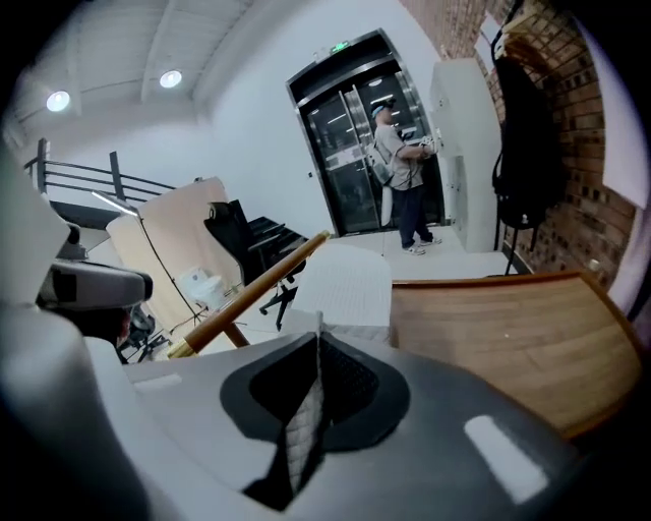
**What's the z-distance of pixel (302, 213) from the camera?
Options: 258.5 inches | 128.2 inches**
128.2 inches

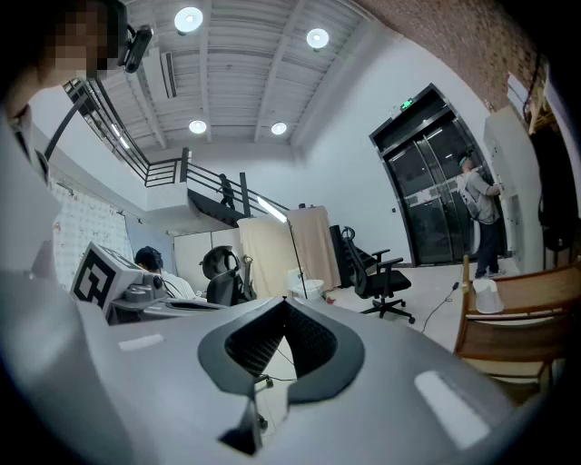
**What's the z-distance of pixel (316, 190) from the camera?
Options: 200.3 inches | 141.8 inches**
200.3 inches

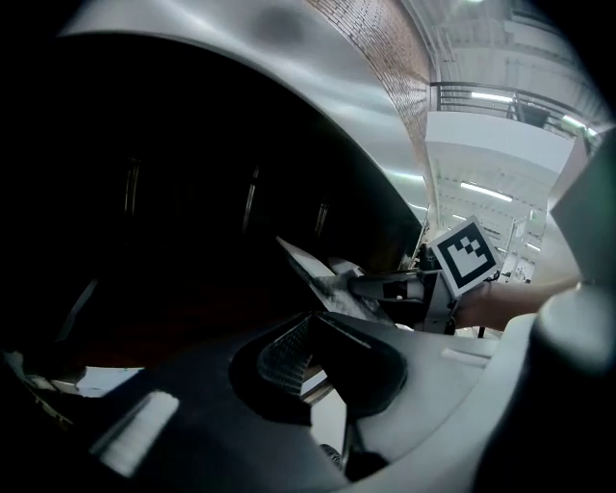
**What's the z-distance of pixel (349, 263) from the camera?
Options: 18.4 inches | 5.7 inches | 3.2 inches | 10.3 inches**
18.4 inches

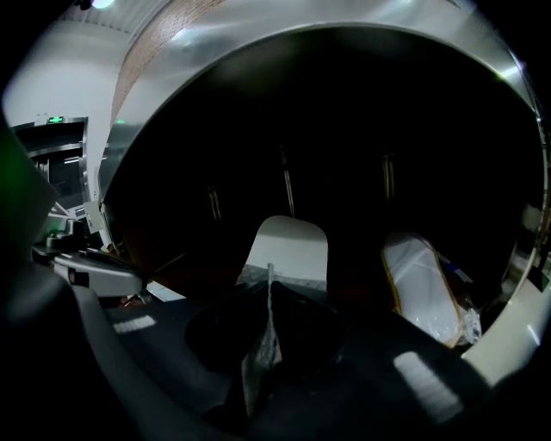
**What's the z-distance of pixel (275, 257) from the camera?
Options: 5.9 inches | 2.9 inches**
5.9 inches

